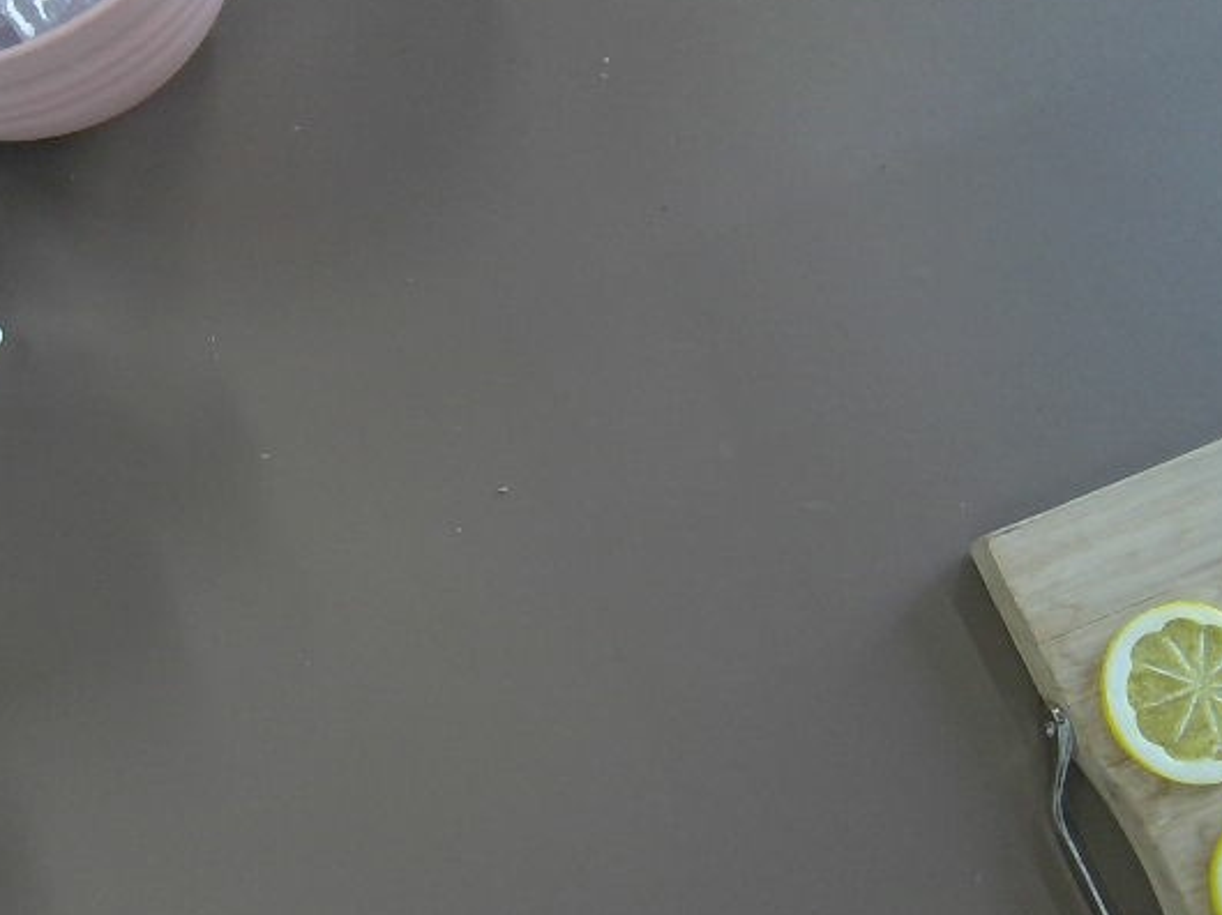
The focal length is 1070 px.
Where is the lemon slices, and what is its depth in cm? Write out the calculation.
Pixel: (1186, 690)
Edges: (1175, 602), (1175, 782)
Apparent span = 782 - 602 = 180 px
Physical span ≈ 5.9 cm
Distance from the camera = focal length * physical span / apparent span = 1070 * 5.9 / 180 = 35.1 cm
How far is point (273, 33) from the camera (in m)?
0.443
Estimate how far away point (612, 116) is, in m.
0.429
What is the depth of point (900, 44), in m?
0.431
